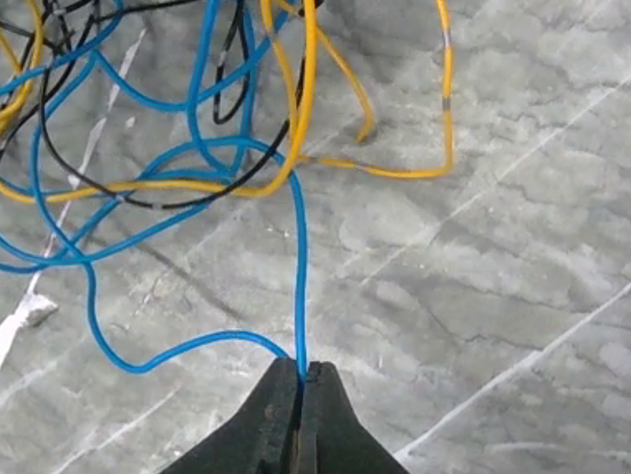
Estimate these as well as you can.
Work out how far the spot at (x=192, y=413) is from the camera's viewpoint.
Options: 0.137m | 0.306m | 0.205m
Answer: 0.205m
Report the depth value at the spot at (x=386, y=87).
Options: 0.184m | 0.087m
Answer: 0.184m
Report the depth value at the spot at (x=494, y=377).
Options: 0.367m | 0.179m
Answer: 0.179m
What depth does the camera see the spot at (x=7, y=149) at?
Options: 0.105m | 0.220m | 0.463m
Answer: 0.220m
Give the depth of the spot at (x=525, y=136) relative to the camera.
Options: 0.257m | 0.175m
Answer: 0.175m
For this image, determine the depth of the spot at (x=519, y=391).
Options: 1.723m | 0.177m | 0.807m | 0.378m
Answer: 0.177m
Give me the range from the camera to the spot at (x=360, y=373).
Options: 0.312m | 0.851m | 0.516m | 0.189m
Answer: 0.189m
